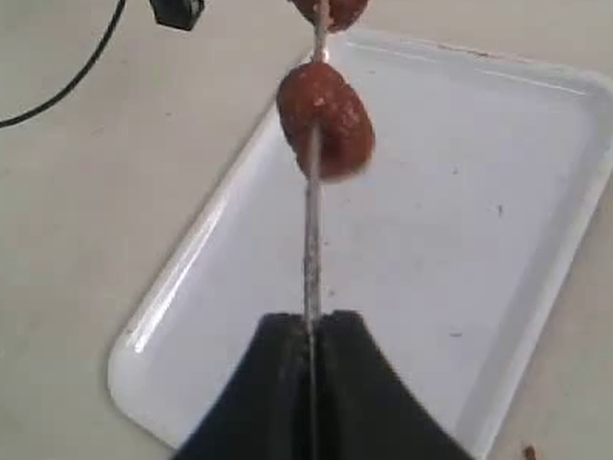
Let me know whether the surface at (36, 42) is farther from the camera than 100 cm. No.
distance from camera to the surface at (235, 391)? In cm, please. 9 cm.
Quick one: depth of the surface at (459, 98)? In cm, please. 42 cm.
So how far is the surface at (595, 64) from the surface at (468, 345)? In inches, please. 7 in.
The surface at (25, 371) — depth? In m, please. 0.43 m.
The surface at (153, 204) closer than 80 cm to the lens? Yes.
